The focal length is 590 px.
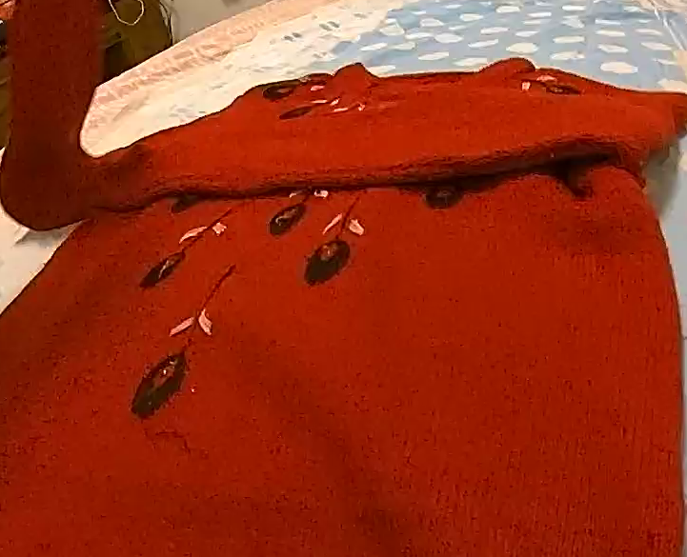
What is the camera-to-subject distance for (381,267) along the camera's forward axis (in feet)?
0.776

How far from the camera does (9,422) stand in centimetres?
23.6

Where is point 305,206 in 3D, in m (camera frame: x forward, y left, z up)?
(0.313, 0.020, 0.039)

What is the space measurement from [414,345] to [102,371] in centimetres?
13.8

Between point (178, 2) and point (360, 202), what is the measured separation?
8.720ft

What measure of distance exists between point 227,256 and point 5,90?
1.936m

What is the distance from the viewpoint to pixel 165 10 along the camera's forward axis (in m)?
2.501

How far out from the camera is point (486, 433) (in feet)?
0.544

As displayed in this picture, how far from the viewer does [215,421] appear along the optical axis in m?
0.198

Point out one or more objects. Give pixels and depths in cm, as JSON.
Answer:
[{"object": "red knitted sweater", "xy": [352, 437], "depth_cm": 17.7}]

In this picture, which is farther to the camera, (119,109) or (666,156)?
(119,109)

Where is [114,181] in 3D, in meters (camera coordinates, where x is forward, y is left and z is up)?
(0.418, 0.171, 0.080)

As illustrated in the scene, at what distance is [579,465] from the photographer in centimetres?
15.0

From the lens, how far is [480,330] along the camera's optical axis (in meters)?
0.199

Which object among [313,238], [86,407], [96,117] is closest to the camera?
[86,407]

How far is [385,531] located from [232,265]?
0.156m

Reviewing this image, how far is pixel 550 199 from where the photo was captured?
24.8 cm

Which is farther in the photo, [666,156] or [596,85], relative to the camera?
[596,85]
